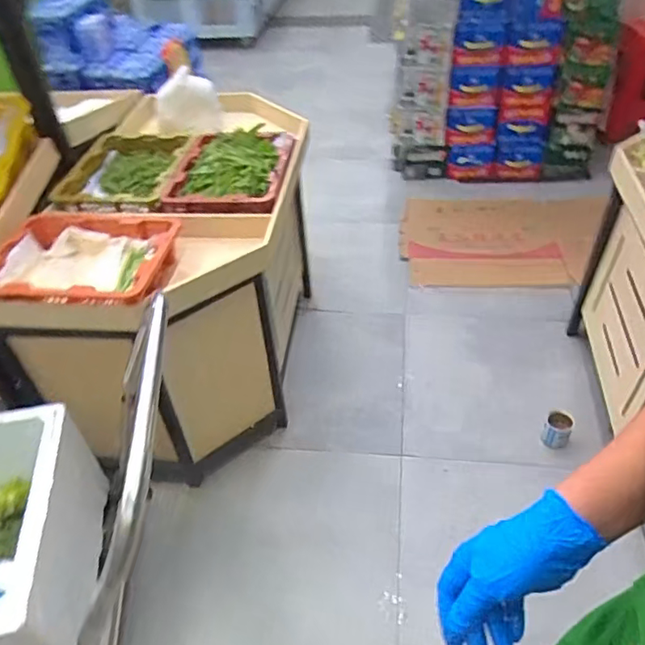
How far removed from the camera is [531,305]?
198.0cm

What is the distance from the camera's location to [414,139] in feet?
8.242

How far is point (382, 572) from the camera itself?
137.2 cm

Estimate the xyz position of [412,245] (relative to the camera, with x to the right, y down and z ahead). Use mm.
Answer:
(364, -312, 2274)

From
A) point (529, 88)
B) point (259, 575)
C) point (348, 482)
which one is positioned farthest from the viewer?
point (529, 88)

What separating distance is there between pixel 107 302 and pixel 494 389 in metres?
1.206

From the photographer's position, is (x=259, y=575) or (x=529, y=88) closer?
(x=259, y=575)

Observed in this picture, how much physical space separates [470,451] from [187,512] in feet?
2.596

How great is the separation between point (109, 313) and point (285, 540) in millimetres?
740

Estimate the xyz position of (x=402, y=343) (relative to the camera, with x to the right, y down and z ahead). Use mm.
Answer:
(271, 73, 1915)

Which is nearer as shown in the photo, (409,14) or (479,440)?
(479,440)

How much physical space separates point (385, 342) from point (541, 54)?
139.9cm

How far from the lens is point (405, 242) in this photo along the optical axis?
7.531ft

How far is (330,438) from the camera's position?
5.323ft

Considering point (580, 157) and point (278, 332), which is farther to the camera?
point (580, 157)

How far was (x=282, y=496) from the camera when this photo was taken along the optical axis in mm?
1528

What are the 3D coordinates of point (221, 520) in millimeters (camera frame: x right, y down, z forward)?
(-263, 517, 1472)

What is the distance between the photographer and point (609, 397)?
4.963 ft

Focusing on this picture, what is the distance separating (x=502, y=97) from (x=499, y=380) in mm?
1279

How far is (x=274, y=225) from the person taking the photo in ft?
4.280

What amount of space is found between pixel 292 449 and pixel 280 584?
362mm

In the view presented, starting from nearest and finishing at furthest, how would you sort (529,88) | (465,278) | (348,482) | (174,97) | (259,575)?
1. (259,575)
2. (348,482)
3. (174,97)
4. (465,278)
5. (529,88)

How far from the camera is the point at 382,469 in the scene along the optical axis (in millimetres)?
1550
